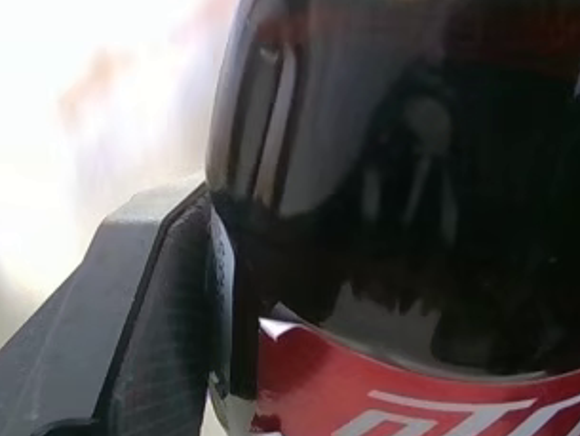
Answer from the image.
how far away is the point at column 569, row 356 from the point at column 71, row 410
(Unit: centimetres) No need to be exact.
4 centimeters.

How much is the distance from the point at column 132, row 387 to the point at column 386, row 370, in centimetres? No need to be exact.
2 centimeters.

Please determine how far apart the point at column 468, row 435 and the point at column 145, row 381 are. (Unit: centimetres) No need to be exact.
3 centimeters.

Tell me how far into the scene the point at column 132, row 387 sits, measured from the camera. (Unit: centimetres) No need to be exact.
7 centimeters.

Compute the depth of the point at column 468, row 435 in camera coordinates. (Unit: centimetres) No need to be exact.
7 centimeters.

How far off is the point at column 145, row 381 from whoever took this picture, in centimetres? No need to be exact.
7 centimeters.

